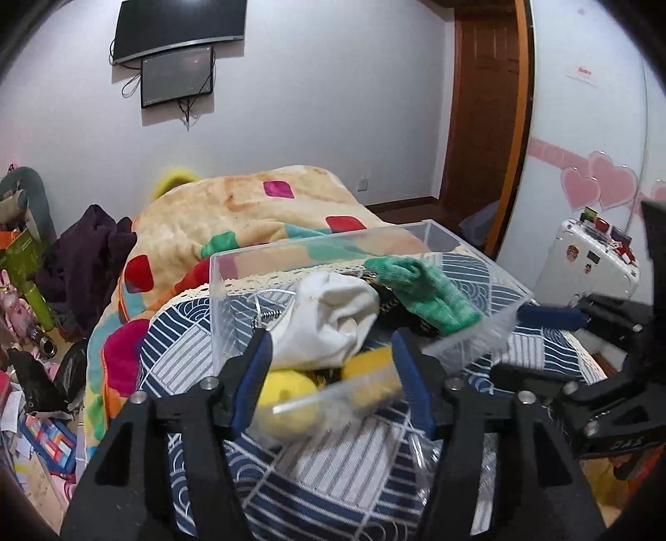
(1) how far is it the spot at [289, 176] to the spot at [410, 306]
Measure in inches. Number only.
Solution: 27.6
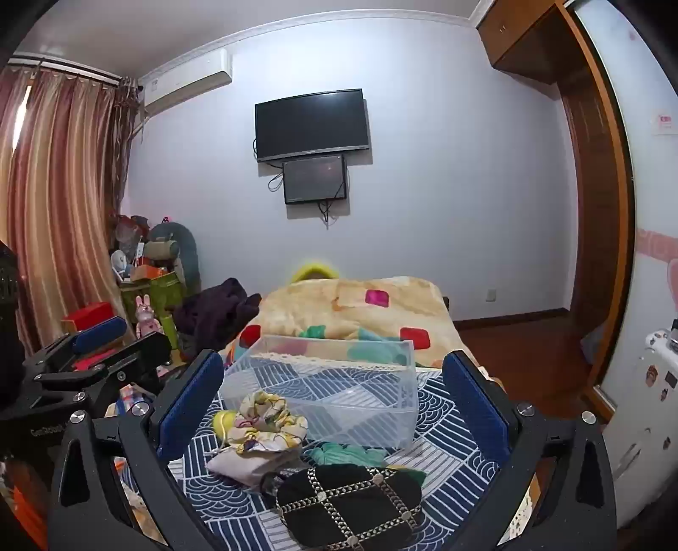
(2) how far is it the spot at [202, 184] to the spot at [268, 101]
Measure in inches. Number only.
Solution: 29.8
